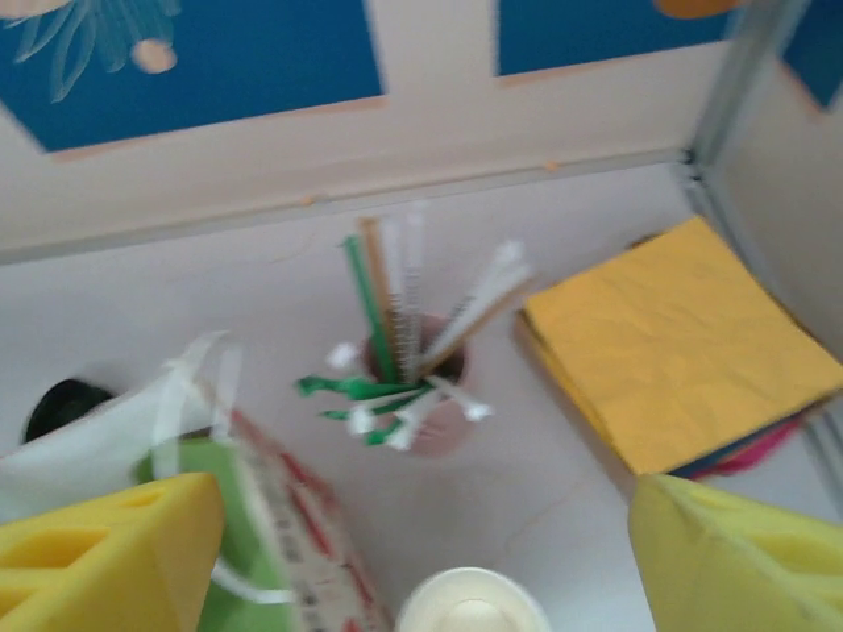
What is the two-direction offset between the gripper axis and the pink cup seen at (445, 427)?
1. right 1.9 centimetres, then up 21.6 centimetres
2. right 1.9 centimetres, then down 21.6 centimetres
2.
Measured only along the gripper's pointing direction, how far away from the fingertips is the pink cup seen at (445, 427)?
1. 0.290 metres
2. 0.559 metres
1.
